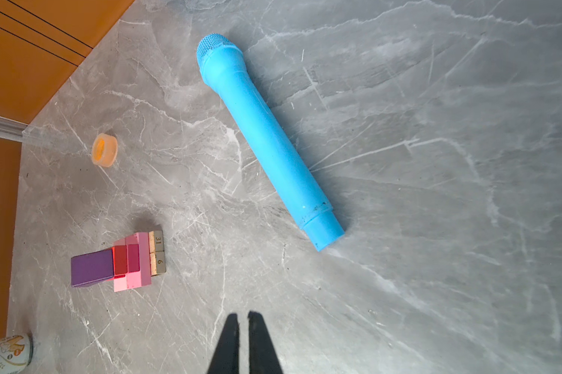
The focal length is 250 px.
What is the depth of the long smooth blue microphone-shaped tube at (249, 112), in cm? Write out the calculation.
Physical span ≈ 22.5 cm
Edges: (205, 37), (327, 245)
Apparent span = √((327 − 205)² + (245 − 37)²) = 241 px
Distance from the camera = focal length × physical span / apparent span = 250 × 22.5 / 241 = 23.3 cm
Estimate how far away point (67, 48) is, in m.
0.570
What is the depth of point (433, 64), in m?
0.185
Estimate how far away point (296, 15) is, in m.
0.258
